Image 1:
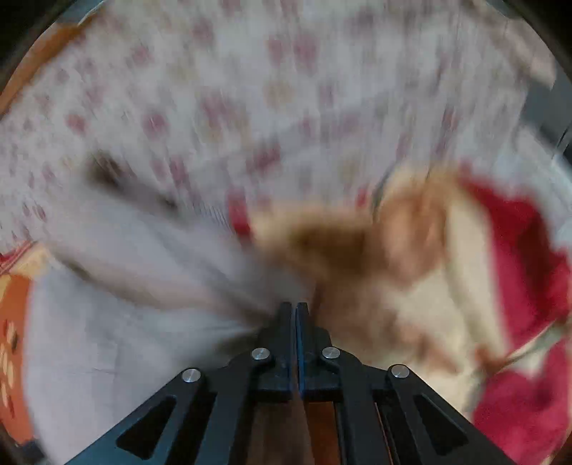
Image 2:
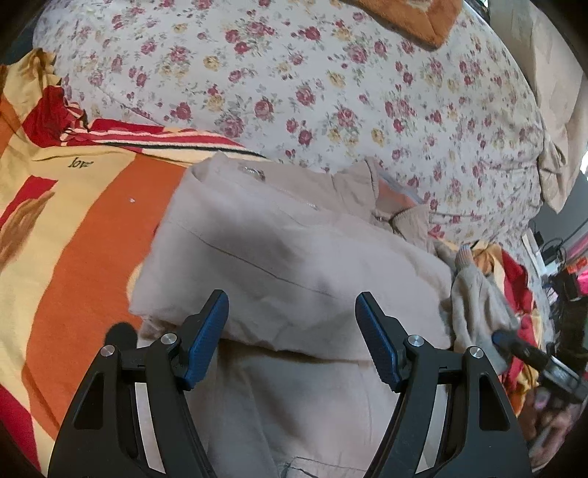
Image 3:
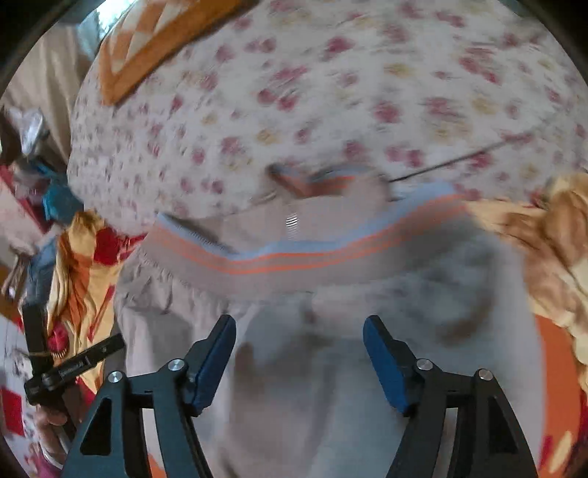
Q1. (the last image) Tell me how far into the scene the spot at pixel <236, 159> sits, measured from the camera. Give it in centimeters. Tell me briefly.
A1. 26.8 cm from the camera.

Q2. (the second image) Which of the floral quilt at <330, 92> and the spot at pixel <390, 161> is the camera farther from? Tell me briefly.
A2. The spot at pixel <390, 161>, it's more distant.

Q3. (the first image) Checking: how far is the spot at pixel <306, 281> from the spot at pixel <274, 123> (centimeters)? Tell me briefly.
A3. The distance is about 13.7 cm.

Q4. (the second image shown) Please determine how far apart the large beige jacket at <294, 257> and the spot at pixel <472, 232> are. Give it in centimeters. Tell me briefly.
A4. ~46.0 cm

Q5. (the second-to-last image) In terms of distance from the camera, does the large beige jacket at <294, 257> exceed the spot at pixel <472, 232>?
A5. nope

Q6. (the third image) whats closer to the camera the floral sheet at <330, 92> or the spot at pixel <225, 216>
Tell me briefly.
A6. The floral sheet at <330, 92>.

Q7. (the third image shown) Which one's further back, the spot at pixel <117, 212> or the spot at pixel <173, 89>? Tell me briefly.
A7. The more distant is the spot at pixel <117, 212>.

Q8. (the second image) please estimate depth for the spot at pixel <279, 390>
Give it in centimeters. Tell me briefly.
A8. Around 12.4 cm.

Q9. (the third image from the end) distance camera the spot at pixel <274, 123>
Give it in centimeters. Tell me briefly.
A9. That's 17.0 cm.

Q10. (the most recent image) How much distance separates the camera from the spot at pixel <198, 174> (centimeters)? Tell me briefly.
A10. The camera is 30.1 cm from the spot at pixel <198, 174>.

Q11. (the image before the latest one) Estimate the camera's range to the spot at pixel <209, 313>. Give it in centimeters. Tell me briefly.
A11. About 9.2 cm from the camera.

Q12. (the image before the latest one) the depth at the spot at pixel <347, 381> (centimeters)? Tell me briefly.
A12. That's 13.5 cm.

